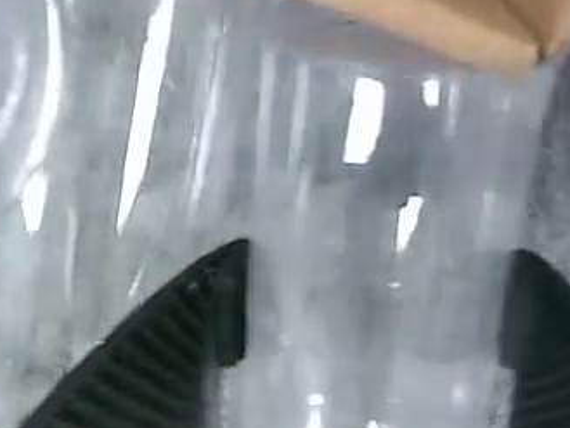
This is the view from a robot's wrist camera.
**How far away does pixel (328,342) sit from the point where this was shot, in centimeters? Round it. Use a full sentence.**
Pixel (328,342) appears at a camera distance of 16 centimeters.

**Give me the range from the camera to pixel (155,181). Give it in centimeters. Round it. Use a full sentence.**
The camera is separated from pixel (155,181) by 15 centimeters.

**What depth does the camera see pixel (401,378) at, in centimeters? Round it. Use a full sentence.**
Pixel (401,378) sits 16 centimeters from the camera.

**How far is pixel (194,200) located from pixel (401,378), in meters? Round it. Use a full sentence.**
The Euclidean distance from pixel (194,200) to pixel (401,378) measures 0.06 meters.

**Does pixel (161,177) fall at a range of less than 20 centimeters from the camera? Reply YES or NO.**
YES.

